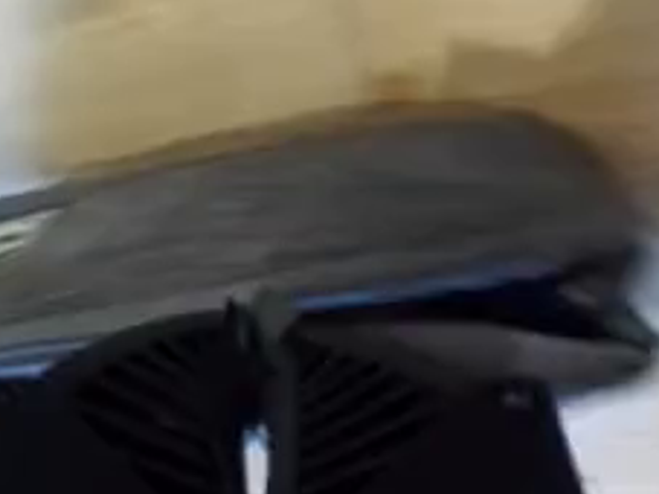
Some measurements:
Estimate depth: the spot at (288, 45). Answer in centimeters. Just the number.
31.6

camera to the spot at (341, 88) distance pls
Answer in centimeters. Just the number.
31.5

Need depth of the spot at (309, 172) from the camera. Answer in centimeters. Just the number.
28.1

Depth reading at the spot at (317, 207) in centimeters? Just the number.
26.2

